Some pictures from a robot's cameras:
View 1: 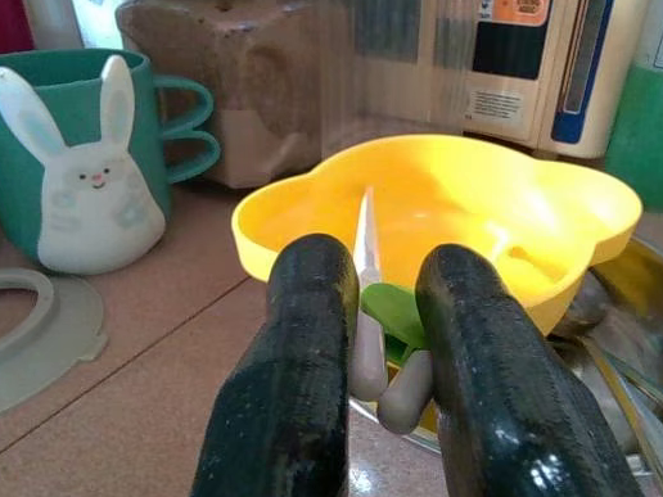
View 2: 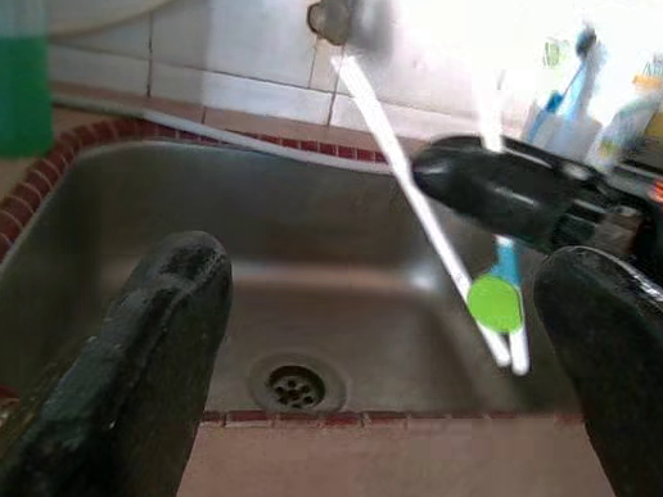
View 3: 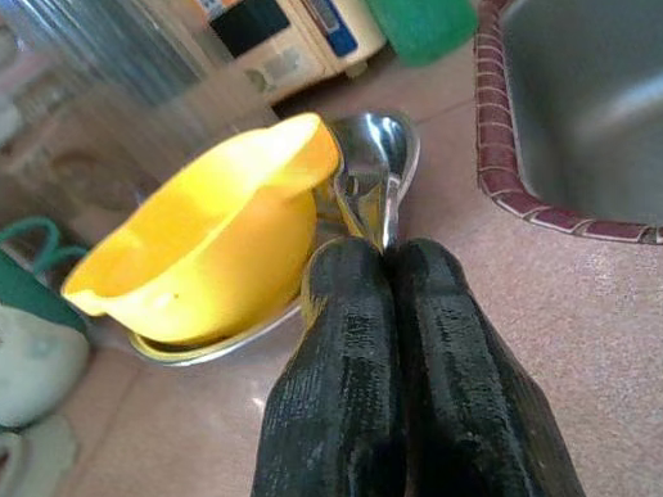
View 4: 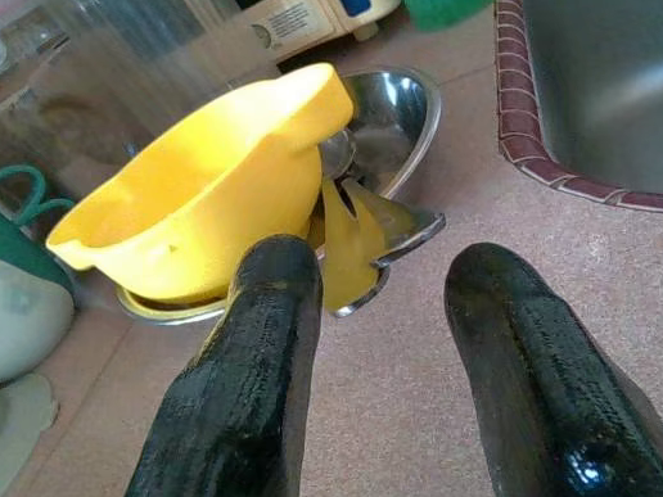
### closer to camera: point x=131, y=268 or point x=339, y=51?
point x=131, y=268

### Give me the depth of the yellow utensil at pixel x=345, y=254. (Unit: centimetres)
16.7

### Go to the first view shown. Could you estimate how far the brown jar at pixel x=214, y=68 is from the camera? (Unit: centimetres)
26.5

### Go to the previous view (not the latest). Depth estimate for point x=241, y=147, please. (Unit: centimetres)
25.1

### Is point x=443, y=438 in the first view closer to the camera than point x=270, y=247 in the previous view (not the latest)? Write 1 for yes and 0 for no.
1

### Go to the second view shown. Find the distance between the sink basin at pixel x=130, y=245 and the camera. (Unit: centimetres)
46.5

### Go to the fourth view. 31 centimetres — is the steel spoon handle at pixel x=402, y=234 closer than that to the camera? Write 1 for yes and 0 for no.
1

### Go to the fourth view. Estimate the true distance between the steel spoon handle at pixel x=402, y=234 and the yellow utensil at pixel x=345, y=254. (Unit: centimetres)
2.0

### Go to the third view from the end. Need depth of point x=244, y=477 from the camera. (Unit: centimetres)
18.4

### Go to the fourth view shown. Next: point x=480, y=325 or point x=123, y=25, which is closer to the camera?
point x=480, y=325

